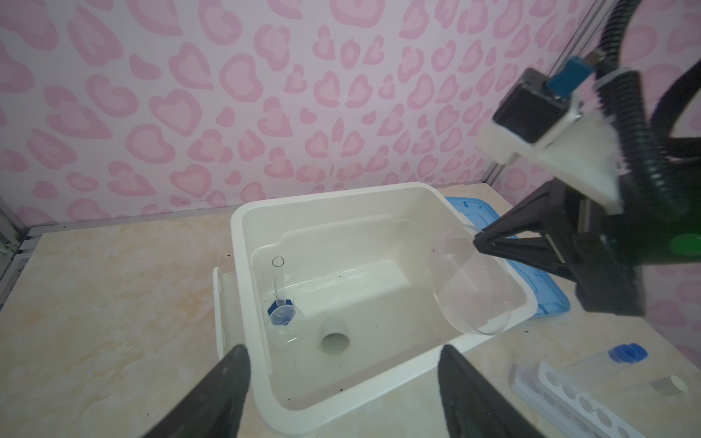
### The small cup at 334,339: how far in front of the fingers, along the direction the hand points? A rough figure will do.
20 centimetres

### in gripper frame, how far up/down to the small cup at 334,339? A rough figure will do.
24 centimetres down

